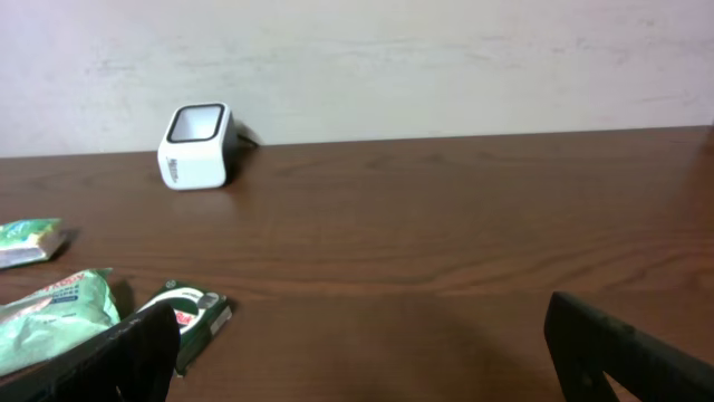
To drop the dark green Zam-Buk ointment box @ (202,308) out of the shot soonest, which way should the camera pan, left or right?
right
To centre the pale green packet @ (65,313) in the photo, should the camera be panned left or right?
left
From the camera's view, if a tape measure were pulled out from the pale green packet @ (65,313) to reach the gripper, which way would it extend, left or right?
right
